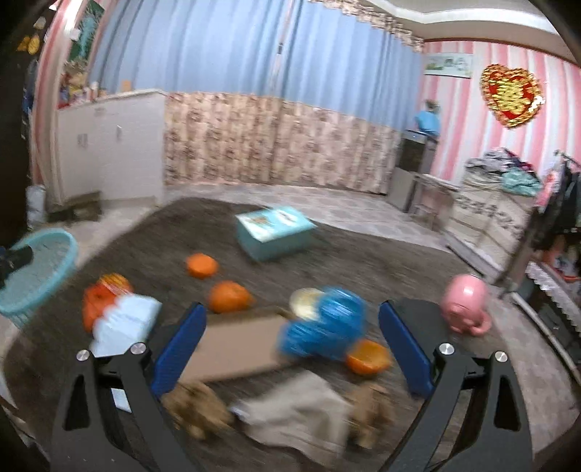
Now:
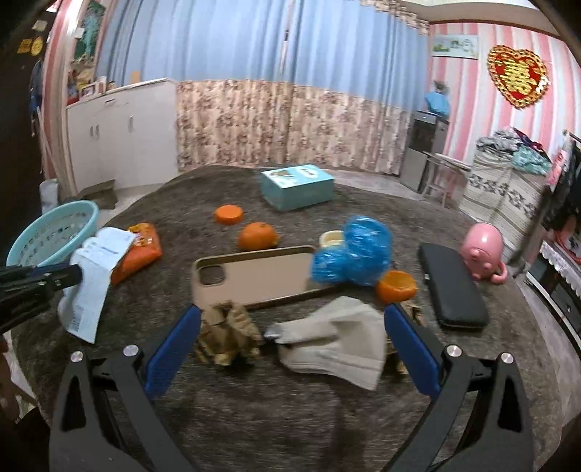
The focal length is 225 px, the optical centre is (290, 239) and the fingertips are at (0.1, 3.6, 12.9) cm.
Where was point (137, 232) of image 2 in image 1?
[111, 283]
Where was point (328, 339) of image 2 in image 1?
[291, 421]
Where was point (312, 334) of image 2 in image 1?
[276, 418]
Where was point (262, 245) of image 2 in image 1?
[233, 307]
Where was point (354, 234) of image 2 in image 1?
[326, 311]
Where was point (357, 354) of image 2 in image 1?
[317, 437]
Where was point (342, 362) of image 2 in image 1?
[303, 441]
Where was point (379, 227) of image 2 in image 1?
[352, 302]
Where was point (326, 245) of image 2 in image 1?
[299, 312]
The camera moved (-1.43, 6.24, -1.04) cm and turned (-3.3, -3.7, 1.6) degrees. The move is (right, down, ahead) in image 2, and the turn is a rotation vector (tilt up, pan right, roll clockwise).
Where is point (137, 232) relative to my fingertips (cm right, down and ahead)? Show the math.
Match in image 1: (111, 283)
Lens distortion: too large to triangulate
Depth by eye ≈ 24.4 cm
Right of the camera ≈ -20.1 cm
Down from the camera ≈ -0.9 cm
From the fingertips = (right, down, depth) - fingertips = (-20.1, -0.9, 24.4) - (0.1, 3.6, 12.9) = (-20.2, -4.5, 11.5) cm
Would the fingertips close on that exact spot? no
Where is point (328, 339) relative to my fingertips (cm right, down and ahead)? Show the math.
Match in image 1: (291, 421)
Lens distortion: too large to triangulate
Depth by eye ≈ 15.2 cm
Right of the camera ≈ 2.8 cm
Down from the camera ≈ 7.4 cm
From the fingertips = (right, down, depth) - fingertips = (2.8, 7.4, 15.2) - (0.1, 3.6, 12.9) = (2.7, 3.8, 2.3) cm
Would the fingertips close on that exact spot? no
